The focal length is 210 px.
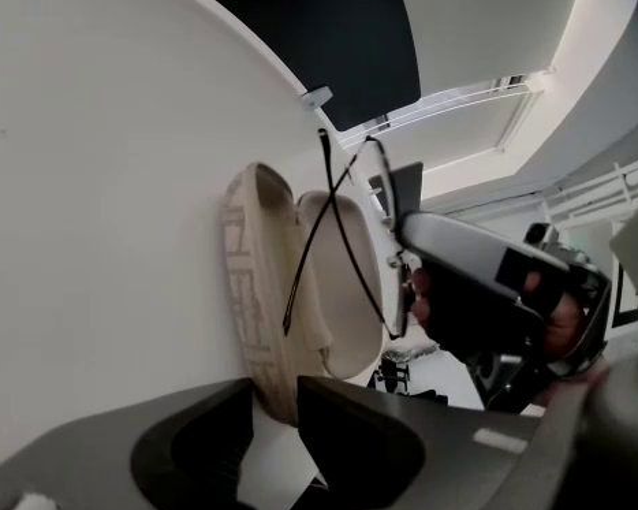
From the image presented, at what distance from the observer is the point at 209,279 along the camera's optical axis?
10.3cm

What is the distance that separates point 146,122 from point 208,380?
0.152m

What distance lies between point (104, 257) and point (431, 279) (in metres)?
0.186

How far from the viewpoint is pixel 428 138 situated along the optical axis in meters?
1.035

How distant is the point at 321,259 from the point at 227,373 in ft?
0.340

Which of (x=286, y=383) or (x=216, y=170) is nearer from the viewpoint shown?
(x=286, y=383)

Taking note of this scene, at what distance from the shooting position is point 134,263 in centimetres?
6.8

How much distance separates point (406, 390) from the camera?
2925 mm

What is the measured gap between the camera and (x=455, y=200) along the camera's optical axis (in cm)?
177.0

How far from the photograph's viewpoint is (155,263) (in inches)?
3.03

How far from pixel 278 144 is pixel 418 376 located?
378.7 centimetres

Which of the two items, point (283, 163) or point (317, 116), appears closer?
point (283, 163)

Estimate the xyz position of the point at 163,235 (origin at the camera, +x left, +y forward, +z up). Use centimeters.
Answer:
(7.6, 8.4, 1.2)

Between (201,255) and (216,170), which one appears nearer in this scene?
(201,255)

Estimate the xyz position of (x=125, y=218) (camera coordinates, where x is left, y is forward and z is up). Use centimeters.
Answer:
(8.5, 6.7, 2.0)

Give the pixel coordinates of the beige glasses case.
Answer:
(253, 291)

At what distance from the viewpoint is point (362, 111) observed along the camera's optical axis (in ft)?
1.581

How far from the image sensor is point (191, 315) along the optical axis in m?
0.087
